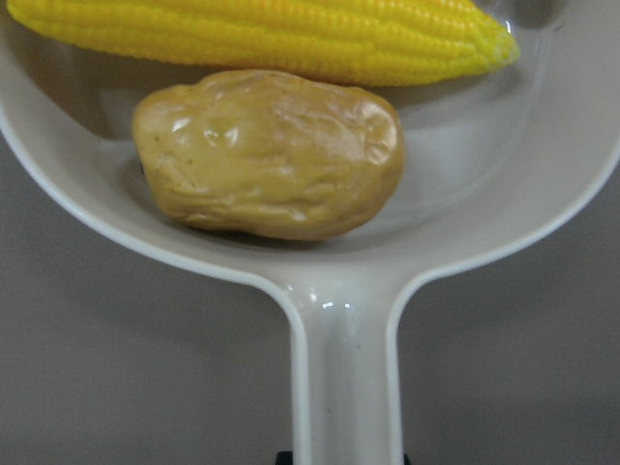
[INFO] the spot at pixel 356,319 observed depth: 12 centimetres.
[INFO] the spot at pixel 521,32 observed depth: 21 centimetres.
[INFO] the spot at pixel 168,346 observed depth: 19 centimetres.
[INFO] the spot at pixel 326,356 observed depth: 12 centimetres.
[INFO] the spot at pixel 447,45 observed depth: 17 centimetres.
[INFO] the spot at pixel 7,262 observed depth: 18 centimetres.
